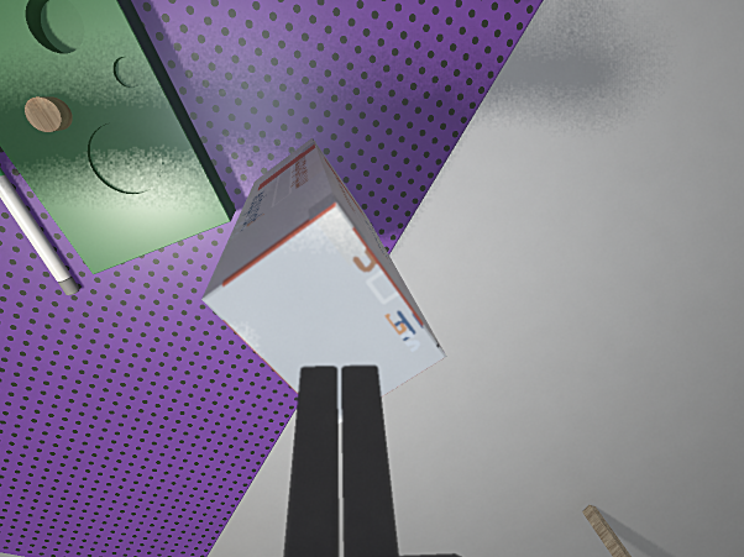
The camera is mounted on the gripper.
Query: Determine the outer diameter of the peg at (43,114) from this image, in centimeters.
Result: 2
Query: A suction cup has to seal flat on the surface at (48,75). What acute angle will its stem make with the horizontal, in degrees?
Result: 90
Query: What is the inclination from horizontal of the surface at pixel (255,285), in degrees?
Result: 0
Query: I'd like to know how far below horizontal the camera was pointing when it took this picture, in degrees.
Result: 65
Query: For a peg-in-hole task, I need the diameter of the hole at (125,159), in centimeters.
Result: 4
